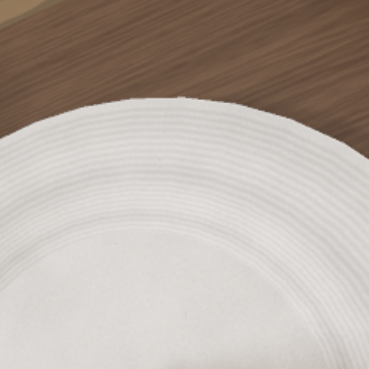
Prompt: The plate at (193, 316) is how far from the camera? Roughly is fine. Say it as you would aloud.
Response: Eighteen centimetres.

Prompt: Work out how far the plate at (193, 316) is from pixel (358, 354). Roughly is fine. Say it as you would aloud.
Response: Four centimetres.

Prompt: How far back is pixel (81, 253) relative to pixel (358, 354), as seen by the camera? Roughly is fine. Say it as you would aloud.
Response: Three centimetres.

Prompt: Say the depth of pixel (315, 310). Roughly is fine. Say it as you would aloud.
Response: Seventeen centimetres.

Prompt: Camera distance of pixel (264, 243)? Roughly is fine. Say it as you would aloud.
Response: Eighteen centimetres.

Prompt: please estimate depth for pixel (316, 100)
Roughly is fine. Say it as you would aloud.
Response: Twenty-one centimetres.

Prompt: Give an estimate of the distance between pixel (316, 100) and pixel (81, 253). Roughly is fine. Say it as you would aloud.
Response: Nine centimetres.

